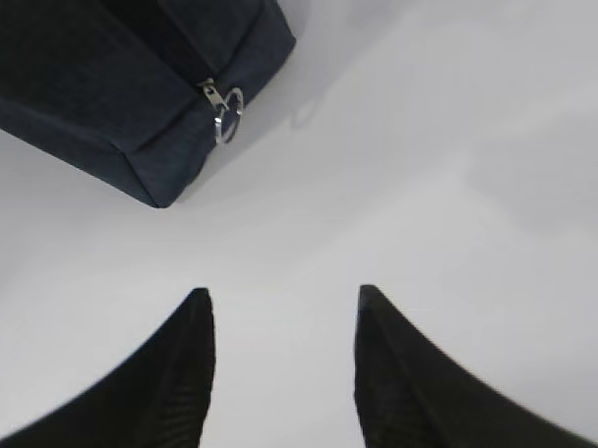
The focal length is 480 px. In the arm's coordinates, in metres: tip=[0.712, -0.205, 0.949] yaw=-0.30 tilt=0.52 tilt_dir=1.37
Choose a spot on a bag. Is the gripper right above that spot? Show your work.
Bag: at (127, 88)
Going straight down, the gripper lands at: (292, 286)
Gap right in the picture ≈ -0.062 m
Gap up in the picture ≈ 0.083 m
Picture right, in the arm's axes = (cos(yaw), sin(yaw)) = (cos(-0.30), sin(-0.30)) = (0.955, -0.296)
Picture up, in the arm's axes = (-sin(yaw), cos(yaw)) = (0.296, 0.955)
Move = gap right * picture right + gap up * picture up = -0.062 * (0.955, -0.296) + 0.083 * (0.296, 0.955) = (-0.035, 0.098) m
Target = tip + move = (0.712, -0.205) + (-0.035, 0.098) = (0.677, -0.107) m
Length of the move = sqrt((-0.035)^2 + 0.098^2) = 0.104 m
Lined up (within 0.02 m)? 0.104 >= 0.02, so no
